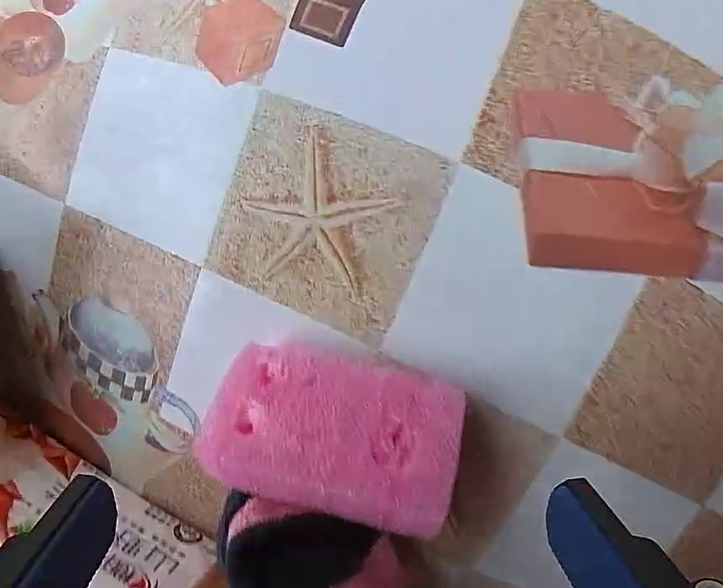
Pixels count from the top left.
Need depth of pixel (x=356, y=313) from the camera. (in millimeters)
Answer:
162
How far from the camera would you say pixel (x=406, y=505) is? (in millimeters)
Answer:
126
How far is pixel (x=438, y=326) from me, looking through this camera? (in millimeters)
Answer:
157
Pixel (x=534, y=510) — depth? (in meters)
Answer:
0.162
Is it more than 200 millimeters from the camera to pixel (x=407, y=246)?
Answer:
No
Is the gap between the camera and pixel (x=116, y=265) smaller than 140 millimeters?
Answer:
No
